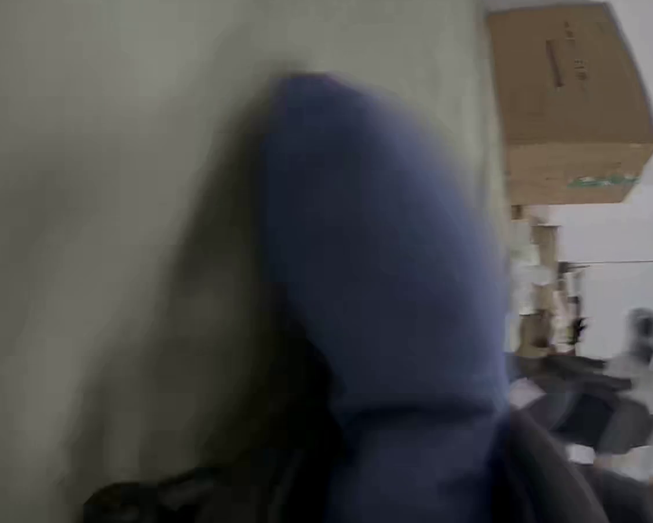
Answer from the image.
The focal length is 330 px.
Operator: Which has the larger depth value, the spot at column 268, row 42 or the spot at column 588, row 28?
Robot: The spot at column 588, row 28.
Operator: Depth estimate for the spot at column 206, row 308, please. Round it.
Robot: 7 centimeters.
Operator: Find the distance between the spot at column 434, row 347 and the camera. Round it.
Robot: 6 centimeters.
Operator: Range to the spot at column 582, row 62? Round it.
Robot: 67 centimeters.
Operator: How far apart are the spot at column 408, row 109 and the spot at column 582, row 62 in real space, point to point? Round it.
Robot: 102 centimeters.
